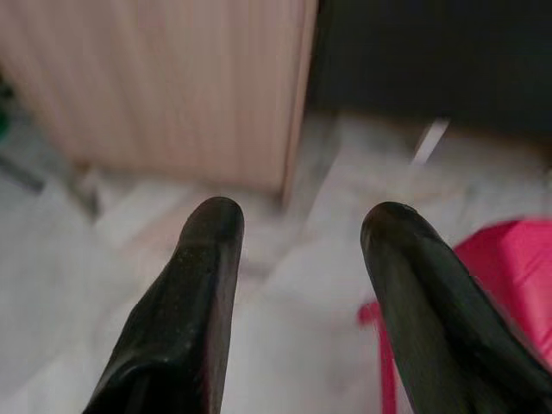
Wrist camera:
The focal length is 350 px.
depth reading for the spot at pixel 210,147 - 0.794m
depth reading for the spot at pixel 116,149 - 0.854m
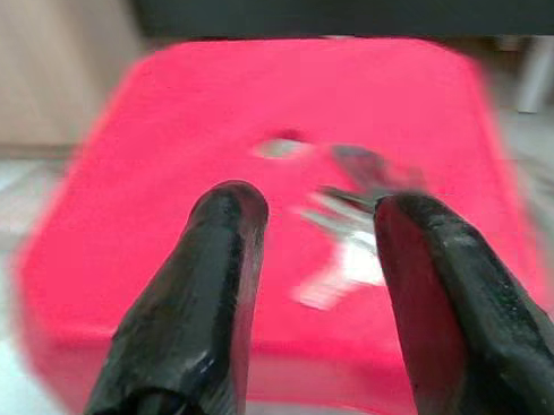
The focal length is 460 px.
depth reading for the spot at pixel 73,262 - 0.239m
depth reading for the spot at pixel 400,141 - 0.271m
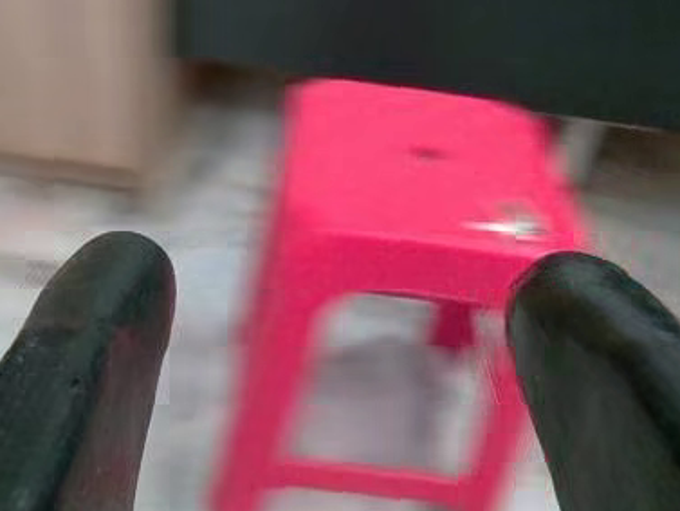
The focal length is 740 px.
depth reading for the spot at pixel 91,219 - 1.265m
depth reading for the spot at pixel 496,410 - 0.763m
